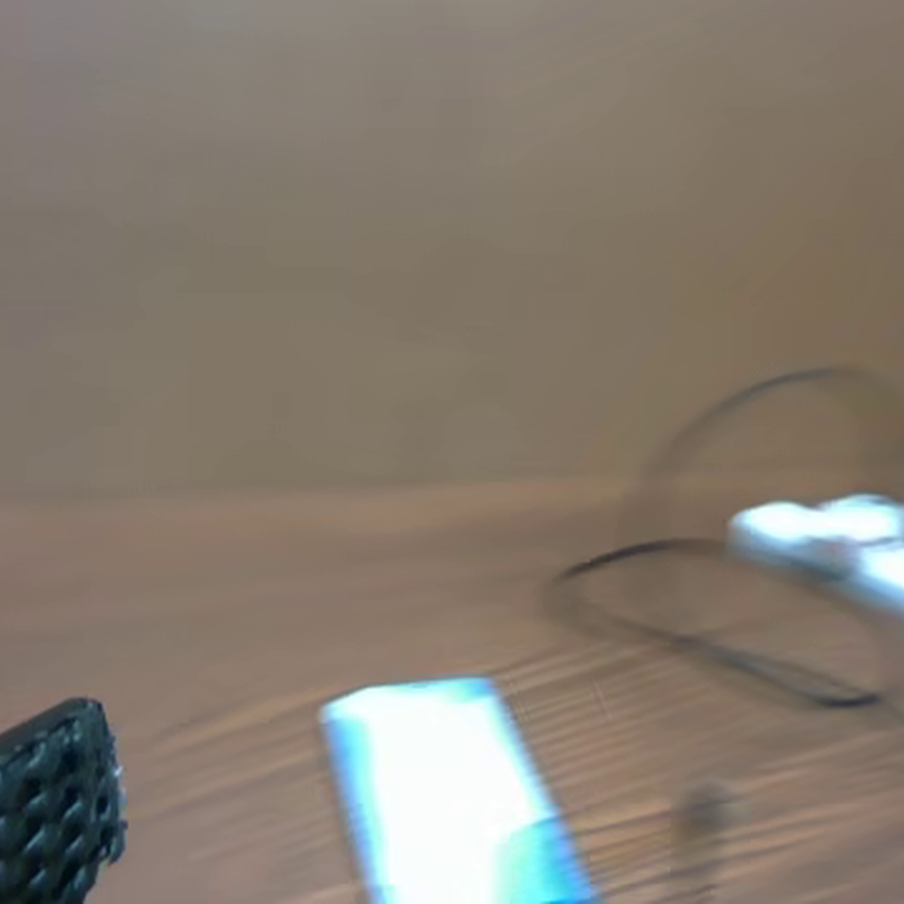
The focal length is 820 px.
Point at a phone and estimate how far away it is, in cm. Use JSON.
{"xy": [455, 827], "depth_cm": 34.3}
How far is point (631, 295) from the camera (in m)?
0.74
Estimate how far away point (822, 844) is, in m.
0.38
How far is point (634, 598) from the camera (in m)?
0.56
